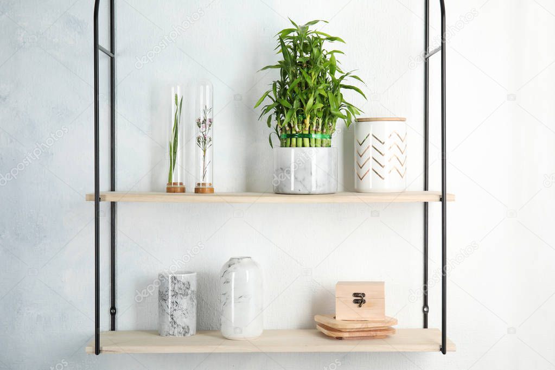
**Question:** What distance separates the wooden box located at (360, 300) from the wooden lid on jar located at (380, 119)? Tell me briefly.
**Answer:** roughly 0.36 m

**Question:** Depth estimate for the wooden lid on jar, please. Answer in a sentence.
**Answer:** It's 1.44 m away.

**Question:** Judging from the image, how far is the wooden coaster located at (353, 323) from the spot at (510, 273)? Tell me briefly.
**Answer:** 0.37 m or so.

